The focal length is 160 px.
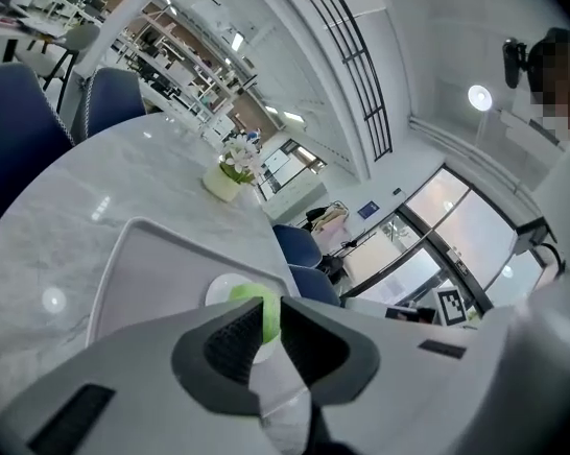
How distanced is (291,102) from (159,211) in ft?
16.68

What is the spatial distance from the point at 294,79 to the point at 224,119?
2462 mm

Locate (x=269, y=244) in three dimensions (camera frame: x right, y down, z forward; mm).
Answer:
(-58, 67, 599)

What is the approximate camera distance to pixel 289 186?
14.957ft

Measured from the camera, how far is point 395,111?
2887mm

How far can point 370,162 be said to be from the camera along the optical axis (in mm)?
3401

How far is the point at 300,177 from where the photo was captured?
449.3 centimetres

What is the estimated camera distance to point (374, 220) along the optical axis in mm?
3300

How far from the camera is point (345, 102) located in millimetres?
2274

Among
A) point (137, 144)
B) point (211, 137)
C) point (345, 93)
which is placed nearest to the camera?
point (137, 144)

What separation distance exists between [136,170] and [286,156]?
235.63 inches

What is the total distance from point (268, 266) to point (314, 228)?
3.06 meters

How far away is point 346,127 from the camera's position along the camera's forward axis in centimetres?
264.8

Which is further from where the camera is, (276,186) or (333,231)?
(276,186)

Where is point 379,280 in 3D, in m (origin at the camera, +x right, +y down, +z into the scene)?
(1.942, 1.083, 2.922)

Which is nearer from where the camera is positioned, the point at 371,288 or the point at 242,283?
the point at 242,283

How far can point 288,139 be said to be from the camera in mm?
5788
